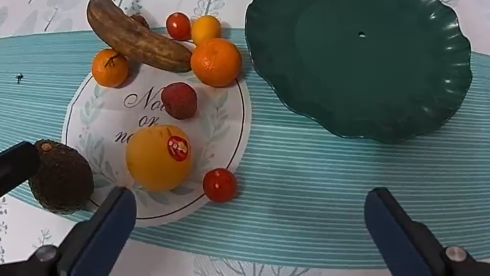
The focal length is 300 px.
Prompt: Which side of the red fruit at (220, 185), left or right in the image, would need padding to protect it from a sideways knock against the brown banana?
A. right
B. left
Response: B. left

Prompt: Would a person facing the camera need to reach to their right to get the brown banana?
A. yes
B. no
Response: A. yes

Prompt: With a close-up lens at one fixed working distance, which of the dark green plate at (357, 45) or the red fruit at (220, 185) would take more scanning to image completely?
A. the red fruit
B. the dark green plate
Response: B. the dark green plate

